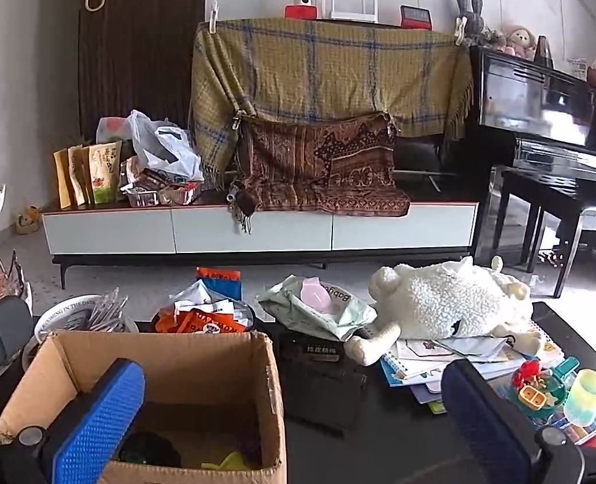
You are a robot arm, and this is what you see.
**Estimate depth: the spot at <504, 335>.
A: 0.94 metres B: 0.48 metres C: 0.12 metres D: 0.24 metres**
B

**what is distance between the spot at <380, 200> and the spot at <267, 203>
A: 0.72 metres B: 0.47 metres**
B

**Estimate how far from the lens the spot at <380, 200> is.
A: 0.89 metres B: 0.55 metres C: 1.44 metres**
C

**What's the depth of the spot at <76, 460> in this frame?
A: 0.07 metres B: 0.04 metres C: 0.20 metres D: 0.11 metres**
A

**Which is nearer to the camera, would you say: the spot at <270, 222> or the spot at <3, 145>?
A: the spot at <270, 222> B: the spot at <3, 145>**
A

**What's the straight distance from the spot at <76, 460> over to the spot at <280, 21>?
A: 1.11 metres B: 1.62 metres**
B

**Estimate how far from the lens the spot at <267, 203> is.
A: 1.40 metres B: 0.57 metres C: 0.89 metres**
A

